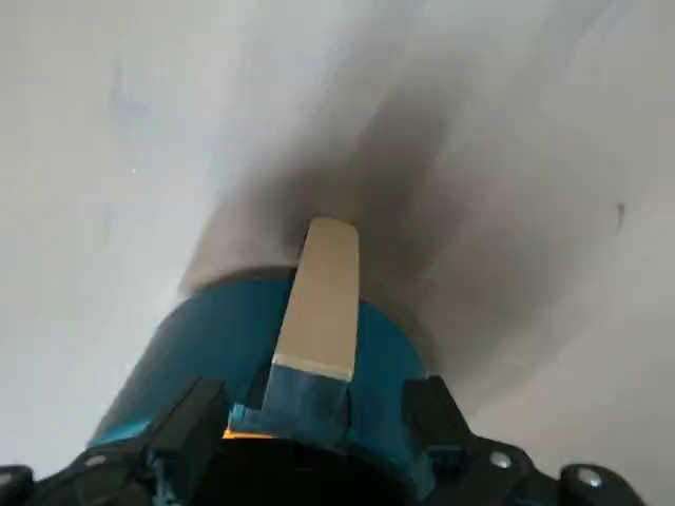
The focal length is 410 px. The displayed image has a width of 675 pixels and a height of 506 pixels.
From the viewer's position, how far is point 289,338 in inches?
6.91

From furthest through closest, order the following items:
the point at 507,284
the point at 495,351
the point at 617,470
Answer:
the point at 617,470
the point at 495,351
the point at 507,284

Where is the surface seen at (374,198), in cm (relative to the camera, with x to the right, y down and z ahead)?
(2.2, -3.8, 26.1)

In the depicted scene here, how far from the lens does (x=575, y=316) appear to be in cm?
30.4

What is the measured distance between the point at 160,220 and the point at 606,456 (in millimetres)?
460

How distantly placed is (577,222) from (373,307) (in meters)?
0.15

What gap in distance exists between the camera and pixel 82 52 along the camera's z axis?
222 millimetres

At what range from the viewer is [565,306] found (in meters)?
0.30

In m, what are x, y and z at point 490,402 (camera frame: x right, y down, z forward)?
(0.134, 0.130, 0.363)

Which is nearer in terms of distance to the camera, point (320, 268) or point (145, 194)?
point (320, 268)

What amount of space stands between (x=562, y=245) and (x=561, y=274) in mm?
25

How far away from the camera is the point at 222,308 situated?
0.856 ft

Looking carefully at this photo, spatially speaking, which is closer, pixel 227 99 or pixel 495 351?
pixel 227 99

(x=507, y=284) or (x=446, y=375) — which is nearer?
(x=507, y=284)

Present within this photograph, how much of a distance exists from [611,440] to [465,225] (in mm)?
286

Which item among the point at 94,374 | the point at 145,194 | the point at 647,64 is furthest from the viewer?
the point at 94,374

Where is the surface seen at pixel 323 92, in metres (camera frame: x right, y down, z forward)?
(-0.010, -0.092, 0.227)

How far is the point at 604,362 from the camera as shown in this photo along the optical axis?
32.8 centimetres

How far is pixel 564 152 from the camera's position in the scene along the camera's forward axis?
237mm

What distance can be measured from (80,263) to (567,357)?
1.269ft

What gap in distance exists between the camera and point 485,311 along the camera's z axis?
30.7 centimetres

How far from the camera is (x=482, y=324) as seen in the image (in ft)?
1.03

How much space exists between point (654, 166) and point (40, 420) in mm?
571
